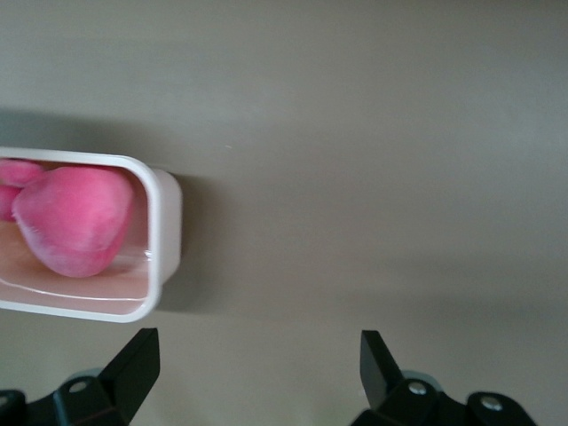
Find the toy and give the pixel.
(76, 217)
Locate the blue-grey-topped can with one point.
can't see any blue-grey-topped can
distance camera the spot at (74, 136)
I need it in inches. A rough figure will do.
24 inches
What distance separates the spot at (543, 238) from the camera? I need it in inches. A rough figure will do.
21 inches
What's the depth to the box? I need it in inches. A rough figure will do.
20 inches
